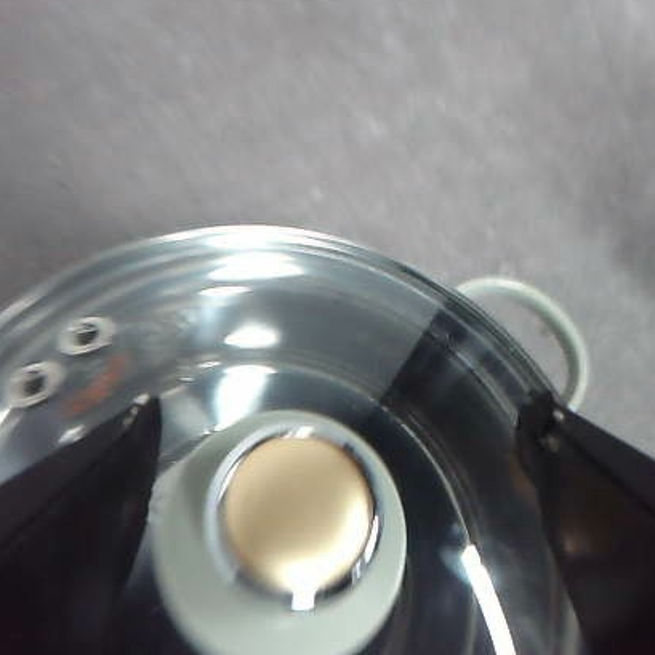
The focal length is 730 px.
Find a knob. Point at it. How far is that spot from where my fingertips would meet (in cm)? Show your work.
Where the fingertips would meet: pixel (341, 418), depth ≈ 13.3 cm
Knob: pixel (295, 519), depth ≈ 18.6 cm
Ahead = object depth - fingertip depth = 18.6 - 13.3 = 5.3 cm
Right of the fingertips ≈ -1.2 cm
Down from the fingertips ≈ 3.6 cm
Straight-line distance = √(ahead² + right² + down²) = √(5.3² + (-1.2)² + 3.6²) = 6.5 cm
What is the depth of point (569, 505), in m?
0.112
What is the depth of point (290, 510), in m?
0.187
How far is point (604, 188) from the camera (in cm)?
51.3
